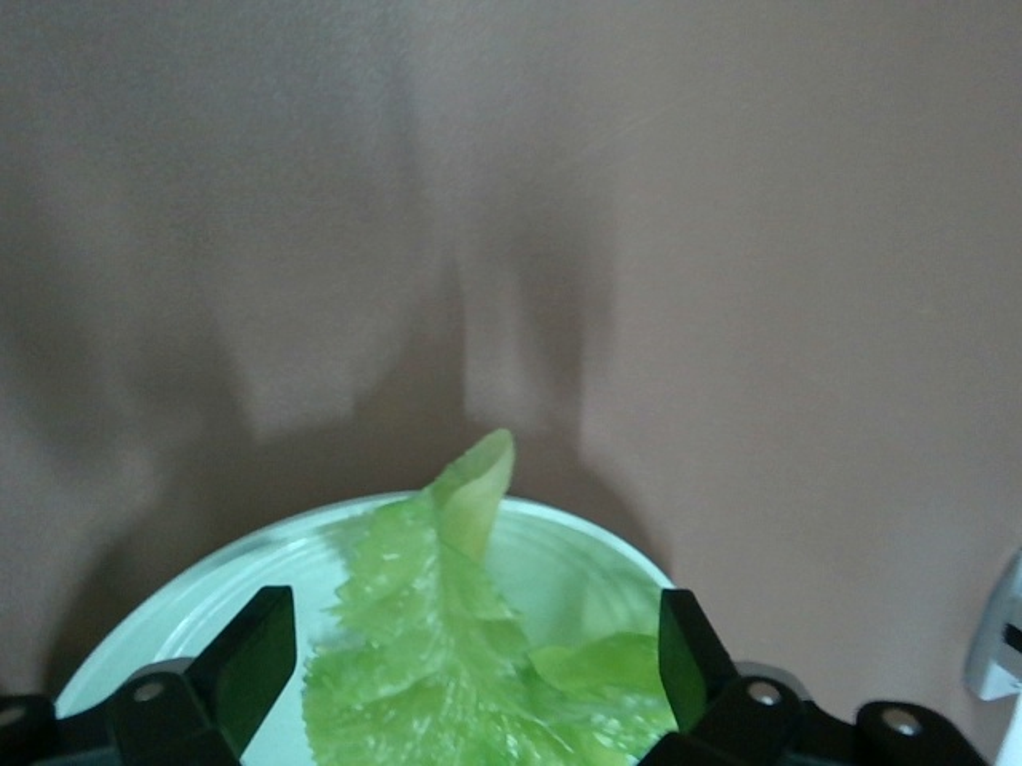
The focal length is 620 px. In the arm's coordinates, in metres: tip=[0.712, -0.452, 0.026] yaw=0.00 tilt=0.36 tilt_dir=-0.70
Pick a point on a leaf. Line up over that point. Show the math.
Leaf: pixel (447, 639)
Spot straight below the gripper: (477, 623)
Gap right in the image ≈ -0.009 m
Gap up in the image ≈ 0.002 m
Image right, in the arm's axes = (cos(yaw), sin(yaw)) = (cos(0.00), sin(0.00)) = (1.000, 0.000)
Image up, in the arm's axes = (-sin(yaw), cos(yaw)) = (0.000, 1.000)
Move = gap right × image right + gap up × image up = -0.009 × (1.000, 0.000) + 0.002 × (0.000, 1.000) = (-0.009, 0.002) m
Goal = tip + move = (0.712, -0.452) + (-0.009, 0.002) = (0.703, -0.450) m
Length of the move = √((-0.009)² + 0.002²) = 0.009 m
Lined up before the move (within 0.02 m)? 0.009 < 0.02, so yes
